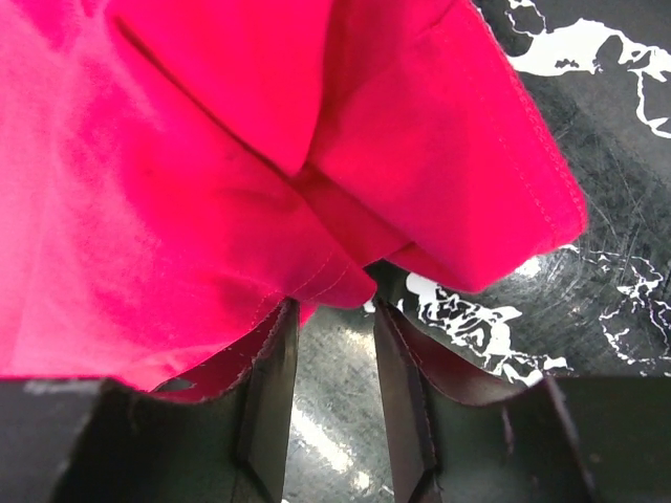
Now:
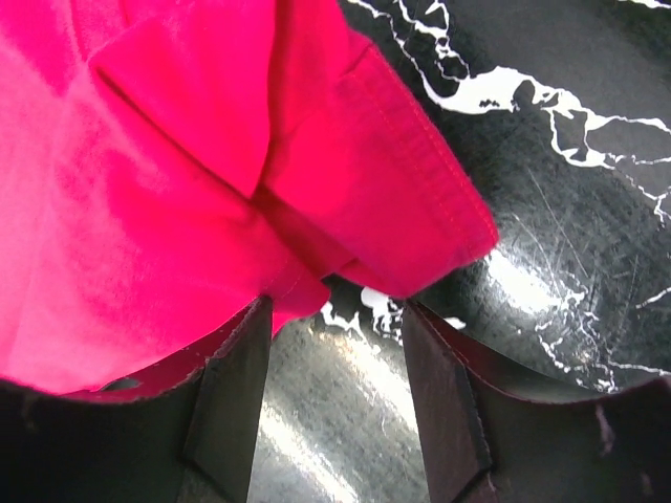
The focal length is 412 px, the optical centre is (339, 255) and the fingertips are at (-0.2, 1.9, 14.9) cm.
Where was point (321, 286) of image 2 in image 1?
[366, 276]
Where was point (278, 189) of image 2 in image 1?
[327, 166]
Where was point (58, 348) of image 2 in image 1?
[68, 345]
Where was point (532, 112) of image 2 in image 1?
[617, 74]
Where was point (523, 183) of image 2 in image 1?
[599, 158]
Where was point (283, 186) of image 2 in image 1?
[334, 163]
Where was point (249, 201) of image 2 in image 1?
[289, 180]
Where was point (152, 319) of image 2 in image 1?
[174, 315]
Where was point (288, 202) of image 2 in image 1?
[340, 179]
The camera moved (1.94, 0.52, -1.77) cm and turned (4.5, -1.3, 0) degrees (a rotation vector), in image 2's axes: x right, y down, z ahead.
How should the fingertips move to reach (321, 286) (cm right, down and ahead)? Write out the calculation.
In image 1: (366, 276)
Lens distortion: small
With the camera's turn undone = (366, 276) rotated by (-4.5, 1.3, 0) degrees = (376, 309)
Shift in x = 376 - 321 = 55 px
Pixels from centre = 376 - 339 = 37 px
Depth = (focal length × move right - pixels from centre × move ahead) / shift = (412 × 1.94 - 37 × (-1.77)) / 55 = (799.28 - (-65.49)) / 55 = 864.77 / 55 = 15.7 cm
Right of the camera = (x - centre x) × depth / focal length = (321 - 339) × 15.7 / 412 = -0.7 cm
Down from the camera = (y - centre y) × depth / focal length = (286 - 255) × 15.7 / 412 = 1.2 cm
Offset = (right, down, depth) - fingertips = (-0.7, 1.2, 15.7) - (-0.2, 1.9, 14.9) = (-0.5, -0.7, 0.8) cm
Between the fingers? maybe
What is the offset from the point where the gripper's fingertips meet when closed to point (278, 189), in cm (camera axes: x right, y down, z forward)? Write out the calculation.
In image 1: (327, 166)
Lens distortion: small
With the camera's turn undone = (327, 166) rotated by (-4.5, 1.3, 0) degrees = (336, 199)
Shift in x = 336 - 278 = 58 px
Pixels from centre = 336 - 339 = -3 px
Depth = (focal length × move right - pixels from centre × move ahead) / shift = (412 × 1.94 - (-3) × (-1.77)) / 58 = (799.28 - 5.31) / 58 = 793.97 / 58 = 13.7 cm
Right of the camera = (x - centre x) × depth / focal length = (278 - 339) × 13.7 / 412 = -2.0 cm
Down from the camera = (y - centre y) × depth / focal length = (189 - 255) × 13.7 / 412 = -2.2 cm
Offset = (right, down, depth) - fingertips = (-2.0, -2.2, 13.7) - (-0.2, 1.9, 14.9) = (-1.8, -4.1, -1.2) cm
Between the fingers? no
